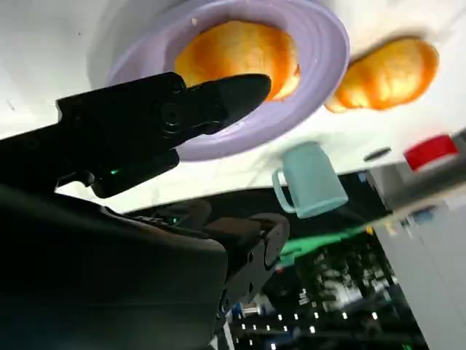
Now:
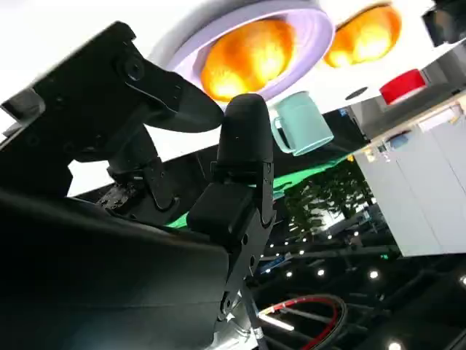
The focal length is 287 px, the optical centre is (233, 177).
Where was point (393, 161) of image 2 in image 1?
[417, 238]
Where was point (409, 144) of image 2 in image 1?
[434, 221]
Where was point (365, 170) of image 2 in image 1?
[386, 245]
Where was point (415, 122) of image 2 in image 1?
[441, 198]
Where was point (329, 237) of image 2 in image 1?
[344, 316]
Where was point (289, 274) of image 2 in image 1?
out of view
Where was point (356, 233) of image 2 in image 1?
[375, 316]
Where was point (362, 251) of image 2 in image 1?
[382, 338]
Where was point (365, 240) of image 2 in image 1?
[385, 326]
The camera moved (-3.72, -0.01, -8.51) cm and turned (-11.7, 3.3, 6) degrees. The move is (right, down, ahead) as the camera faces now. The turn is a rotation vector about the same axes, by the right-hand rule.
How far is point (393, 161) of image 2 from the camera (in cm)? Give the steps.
In image 1: (417, 238)
Lens distortion: small
Without the rotation = (417, 238) rotated by (11.7, -3.3, -6) degrees = (394, 160)
Parallax in x = 394 − 393 = 1 px, too small to triangulate
Depth by eye ≈ 244.5 cm
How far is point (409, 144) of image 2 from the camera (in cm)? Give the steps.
In image 1: (434, 221)
Lens distortion: small
Without the rotation = (434, 221) rotated by (11.7, -3.3, -6) degrees = (410, 142)
Parallax in y = 142 − 144 = -2 px, too small to triangulate
Depth by eye ≈ 226.9 cm
